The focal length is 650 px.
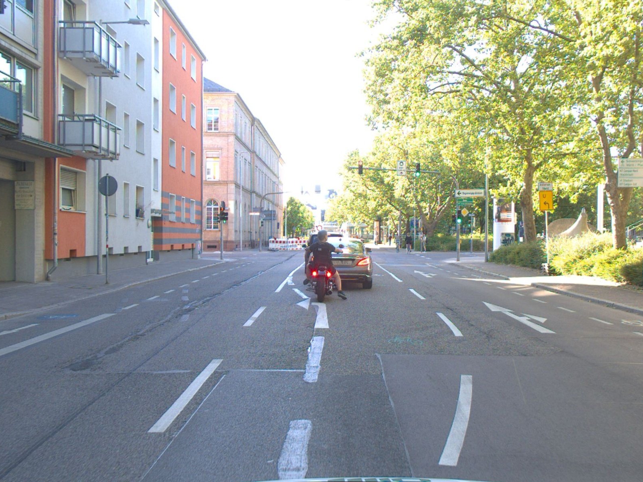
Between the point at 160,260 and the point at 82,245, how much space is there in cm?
1058

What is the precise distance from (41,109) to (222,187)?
39522 millimetres

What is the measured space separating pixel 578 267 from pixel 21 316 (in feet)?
59.0

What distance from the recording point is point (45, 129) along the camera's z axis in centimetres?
1967

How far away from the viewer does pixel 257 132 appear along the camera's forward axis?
245 ft

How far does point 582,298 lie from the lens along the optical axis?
57.0 ft

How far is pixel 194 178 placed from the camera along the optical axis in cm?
3969

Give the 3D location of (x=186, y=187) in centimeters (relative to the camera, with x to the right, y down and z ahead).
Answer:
(-775, -294, 3752)

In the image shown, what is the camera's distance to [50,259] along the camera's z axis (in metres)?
19.8

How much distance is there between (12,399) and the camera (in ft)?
21.0

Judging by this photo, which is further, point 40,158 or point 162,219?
point 162,219

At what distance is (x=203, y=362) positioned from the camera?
26.3 feet

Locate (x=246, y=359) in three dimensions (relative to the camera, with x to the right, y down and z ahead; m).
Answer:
(-0.94, 1.42, 8.18)

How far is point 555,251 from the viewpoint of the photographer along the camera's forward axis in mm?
25270

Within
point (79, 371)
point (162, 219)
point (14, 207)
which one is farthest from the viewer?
point (162, 219)

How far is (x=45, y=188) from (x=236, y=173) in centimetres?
4180

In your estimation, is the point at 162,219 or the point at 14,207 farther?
the point at 162,219

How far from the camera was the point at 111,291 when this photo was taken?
18.6 meters

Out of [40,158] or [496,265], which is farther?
[496,265]

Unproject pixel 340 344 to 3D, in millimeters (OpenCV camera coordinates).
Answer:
(270, 1395, 9135)

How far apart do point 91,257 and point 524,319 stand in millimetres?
16468

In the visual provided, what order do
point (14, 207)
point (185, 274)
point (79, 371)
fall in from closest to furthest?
1. point (79, 371)
2. point (14, 207)
3. point (185, 274)

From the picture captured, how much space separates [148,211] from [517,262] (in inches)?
693
